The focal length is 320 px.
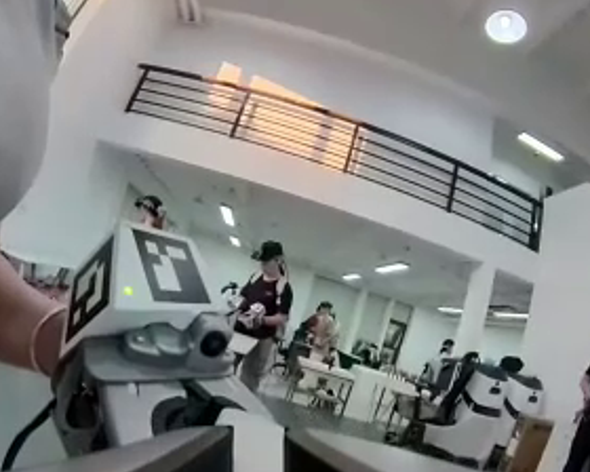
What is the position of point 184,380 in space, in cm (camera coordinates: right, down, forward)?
(-6.4, 8.5, 16.8)

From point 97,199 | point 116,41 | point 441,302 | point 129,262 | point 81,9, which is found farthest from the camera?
point 441,302

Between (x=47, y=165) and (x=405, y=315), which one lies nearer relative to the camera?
(x=47, y=165)

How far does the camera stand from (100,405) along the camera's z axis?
0.130 meters

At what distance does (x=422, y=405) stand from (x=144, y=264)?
3.131m

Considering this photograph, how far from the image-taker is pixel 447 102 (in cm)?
458.0

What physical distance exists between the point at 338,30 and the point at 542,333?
4.906m

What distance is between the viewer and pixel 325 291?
7.712m

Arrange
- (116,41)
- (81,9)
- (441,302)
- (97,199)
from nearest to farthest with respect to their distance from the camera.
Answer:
(81,9) → (116,41) → (97,199) → (441,302)

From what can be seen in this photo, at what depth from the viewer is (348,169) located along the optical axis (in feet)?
13.573

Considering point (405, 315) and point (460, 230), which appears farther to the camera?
point (405, 315)

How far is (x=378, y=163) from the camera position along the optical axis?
4265mm

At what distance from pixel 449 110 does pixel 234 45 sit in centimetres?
329.9

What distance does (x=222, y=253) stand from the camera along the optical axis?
297.01 inches

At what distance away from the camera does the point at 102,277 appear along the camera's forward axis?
0.156 metres

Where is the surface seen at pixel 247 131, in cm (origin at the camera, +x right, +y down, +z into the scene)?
(-60.6, -138.5, 410.9)

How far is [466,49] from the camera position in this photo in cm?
450.0

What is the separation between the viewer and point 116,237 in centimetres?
16.5

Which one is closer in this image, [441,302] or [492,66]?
[492,66]

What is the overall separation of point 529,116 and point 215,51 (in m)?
4.911

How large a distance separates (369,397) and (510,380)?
1.652 meters

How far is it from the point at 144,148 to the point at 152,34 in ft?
5.645

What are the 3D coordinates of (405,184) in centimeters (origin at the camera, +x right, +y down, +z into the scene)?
(150.7, -71.4, 429.1)
